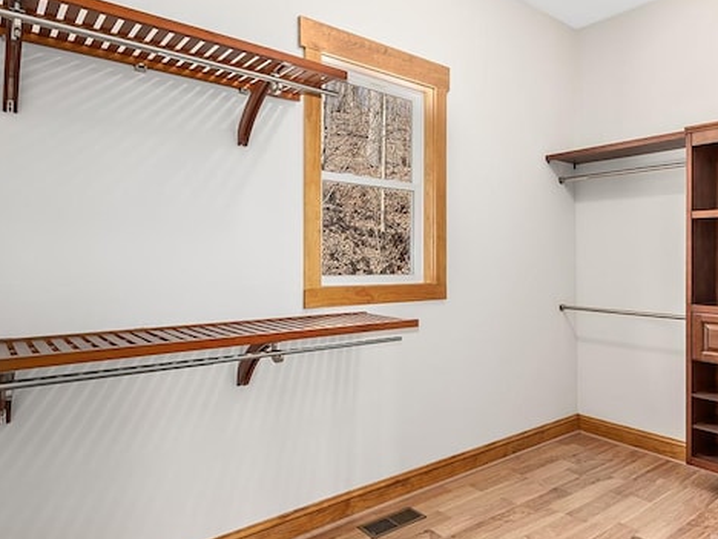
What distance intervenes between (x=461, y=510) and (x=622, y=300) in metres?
1.67

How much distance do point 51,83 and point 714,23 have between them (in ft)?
10.5

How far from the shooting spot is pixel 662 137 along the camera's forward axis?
2727mm

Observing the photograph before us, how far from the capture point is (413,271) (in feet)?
8.94

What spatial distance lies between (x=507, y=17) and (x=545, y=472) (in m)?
2.55

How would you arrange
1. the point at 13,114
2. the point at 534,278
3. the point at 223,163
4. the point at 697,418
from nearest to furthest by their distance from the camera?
1. the point at 13,114
2. the point at 223,163
3. the point at 697,418
4. the point at 534,278

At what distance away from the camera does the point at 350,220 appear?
8.21 feet

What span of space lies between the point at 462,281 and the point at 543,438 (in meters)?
1.22

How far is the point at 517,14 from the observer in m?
3.12

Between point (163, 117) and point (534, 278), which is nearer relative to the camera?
point (163, 117)

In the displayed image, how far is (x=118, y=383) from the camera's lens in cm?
180

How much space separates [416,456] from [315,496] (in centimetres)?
59

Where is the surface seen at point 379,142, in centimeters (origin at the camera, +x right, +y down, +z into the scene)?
(10, -62, 261)

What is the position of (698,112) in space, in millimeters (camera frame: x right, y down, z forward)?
(1890, -869, 2913)

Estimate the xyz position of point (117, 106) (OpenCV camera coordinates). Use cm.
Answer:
(-78, -53, 177)

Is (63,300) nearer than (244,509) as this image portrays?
Yes

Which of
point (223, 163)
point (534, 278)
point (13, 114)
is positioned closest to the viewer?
point (13, 114)

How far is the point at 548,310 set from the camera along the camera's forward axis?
10.9 feet

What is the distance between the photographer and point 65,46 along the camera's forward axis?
1656 millimetres

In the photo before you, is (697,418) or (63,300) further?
(697,418)

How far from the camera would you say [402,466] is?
2.58m

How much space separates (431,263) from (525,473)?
4.04 feet

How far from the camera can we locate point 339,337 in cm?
232
